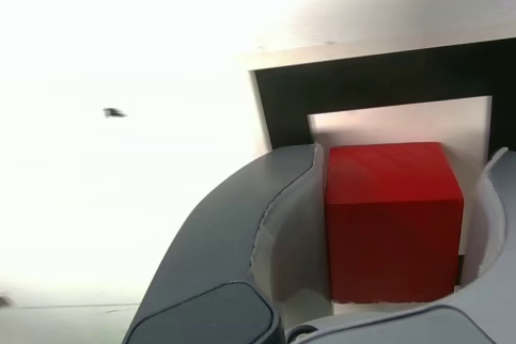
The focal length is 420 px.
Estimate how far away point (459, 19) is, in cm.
12.9
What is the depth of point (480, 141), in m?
0.150
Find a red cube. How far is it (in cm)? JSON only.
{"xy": [393, 194], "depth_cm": 12.1}
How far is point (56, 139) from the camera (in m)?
0.164
